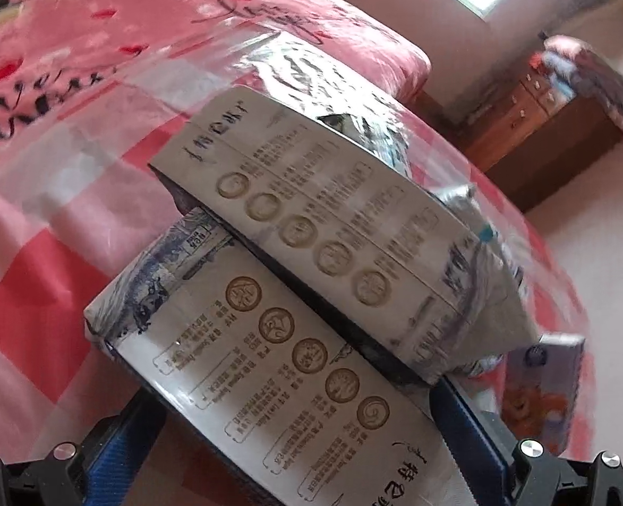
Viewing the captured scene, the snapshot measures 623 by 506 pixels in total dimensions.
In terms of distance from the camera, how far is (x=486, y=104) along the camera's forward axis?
1.910m

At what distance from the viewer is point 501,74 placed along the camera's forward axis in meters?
1.785

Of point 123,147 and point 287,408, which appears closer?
point 287,408

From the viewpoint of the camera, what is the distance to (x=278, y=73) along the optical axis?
0.807 feet

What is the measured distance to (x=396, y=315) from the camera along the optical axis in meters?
0.095

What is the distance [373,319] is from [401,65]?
97.6cm

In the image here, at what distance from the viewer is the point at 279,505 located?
0.233 feet

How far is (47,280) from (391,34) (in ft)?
4.729

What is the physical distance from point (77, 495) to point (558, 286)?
46.1 centimetres

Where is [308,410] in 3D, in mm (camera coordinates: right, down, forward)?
(0, 44, 84)

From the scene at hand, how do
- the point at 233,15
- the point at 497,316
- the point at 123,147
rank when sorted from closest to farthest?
the point at 497,316, the point at 123,147, the point at 233,15

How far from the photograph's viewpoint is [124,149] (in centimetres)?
14.6

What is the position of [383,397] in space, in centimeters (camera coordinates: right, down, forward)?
(2.3, 4.4, 9.2)

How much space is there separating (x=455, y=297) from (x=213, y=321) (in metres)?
0.076

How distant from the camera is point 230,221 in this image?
9.9 centimetres

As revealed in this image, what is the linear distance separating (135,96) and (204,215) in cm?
13.6

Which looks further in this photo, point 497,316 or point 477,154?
point 477,154

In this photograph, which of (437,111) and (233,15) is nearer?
(233,15)

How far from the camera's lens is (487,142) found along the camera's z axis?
1.519 meters

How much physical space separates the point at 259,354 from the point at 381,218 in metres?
0.057

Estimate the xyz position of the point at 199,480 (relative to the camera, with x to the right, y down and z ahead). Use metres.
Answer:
(-0.041, 0.082, 0.092)

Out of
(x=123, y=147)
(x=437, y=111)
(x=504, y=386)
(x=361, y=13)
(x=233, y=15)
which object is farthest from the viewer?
(x=437, y=111)

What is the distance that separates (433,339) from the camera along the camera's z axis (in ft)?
0.311
